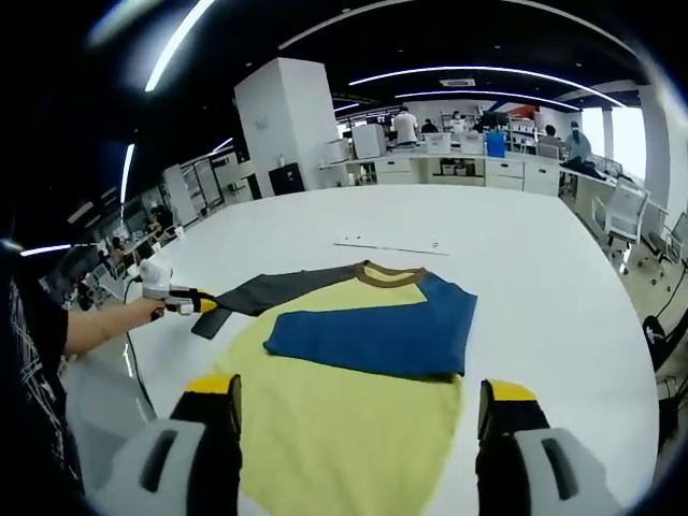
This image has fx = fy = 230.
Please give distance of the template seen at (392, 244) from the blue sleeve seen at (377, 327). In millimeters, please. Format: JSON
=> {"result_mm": 258}
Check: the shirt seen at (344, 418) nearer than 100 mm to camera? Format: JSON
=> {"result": false}
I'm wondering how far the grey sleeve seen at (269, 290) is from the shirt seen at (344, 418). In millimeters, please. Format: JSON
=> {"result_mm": 322}
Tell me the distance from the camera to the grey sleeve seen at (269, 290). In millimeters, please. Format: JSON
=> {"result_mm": 458}
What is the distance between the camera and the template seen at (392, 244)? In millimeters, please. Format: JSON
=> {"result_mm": 526}
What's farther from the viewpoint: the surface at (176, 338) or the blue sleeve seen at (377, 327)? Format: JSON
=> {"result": "surface at (176, 338)"}
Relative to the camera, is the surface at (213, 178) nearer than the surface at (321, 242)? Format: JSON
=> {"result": false}
